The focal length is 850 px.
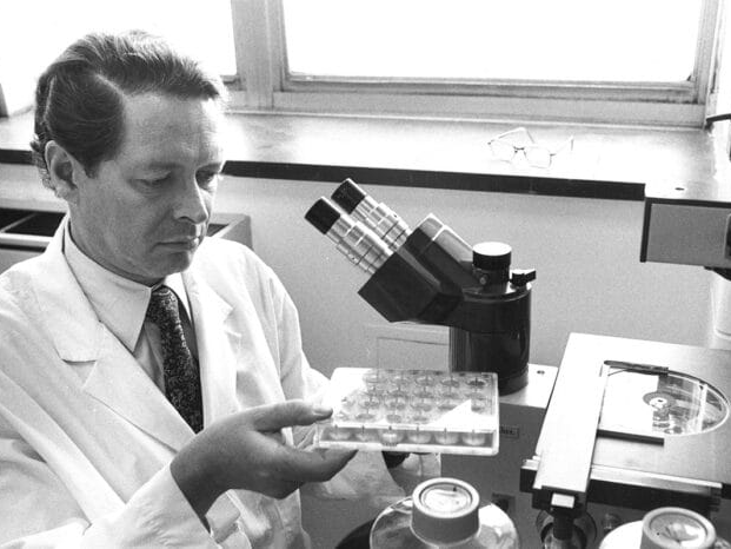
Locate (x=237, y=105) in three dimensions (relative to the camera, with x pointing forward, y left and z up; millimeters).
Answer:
(2825, 425, 559)

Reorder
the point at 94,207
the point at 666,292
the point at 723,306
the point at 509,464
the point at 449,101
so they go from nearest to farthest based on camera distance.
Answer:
the point at 509,464
the point at 94,207
the point at 723,306
the point at 666,292
the point at 449,101

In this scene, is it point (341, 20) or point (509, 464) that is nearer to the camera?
point (509, 464)

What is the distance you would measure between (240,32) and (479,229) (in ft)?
3.49

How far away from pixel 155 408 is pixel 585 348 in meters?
0.65

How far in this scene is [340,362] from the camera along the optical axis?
247 centimetres

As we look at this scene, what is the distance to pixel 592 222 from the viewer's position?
2113 millimetres

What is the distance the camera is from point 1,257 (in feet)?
7.58

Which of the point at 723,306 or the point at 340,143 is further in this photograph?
the point at 340,143

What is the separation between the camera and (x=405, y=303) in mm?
1013

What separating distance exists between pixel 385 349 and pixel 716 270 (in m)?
1.50

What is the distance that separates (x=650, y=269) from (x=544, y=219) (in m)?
0.29

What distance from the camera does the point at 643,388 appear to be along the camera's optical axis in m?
1.07

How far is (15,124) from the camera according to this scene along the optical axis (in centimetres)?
287

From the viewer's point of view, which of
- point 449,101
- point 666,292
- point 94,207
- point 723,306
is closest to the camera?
point 94,207

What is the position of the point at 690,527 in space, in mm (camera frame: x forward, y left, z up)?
(666, -254, -197)

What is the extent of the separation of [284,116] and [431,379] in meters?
1.92

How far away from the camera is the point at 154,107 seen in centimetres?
122

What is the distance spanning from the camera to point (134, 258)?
1.30 metres

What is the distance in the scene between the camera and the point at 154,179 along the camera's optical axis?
1237 millimetres

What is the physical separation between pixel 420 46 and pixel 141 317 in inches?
60.5

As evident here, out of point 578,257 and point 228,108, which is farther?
point 228,108

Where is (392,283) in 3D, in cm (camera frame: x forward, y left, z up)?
(101, -3, -1)
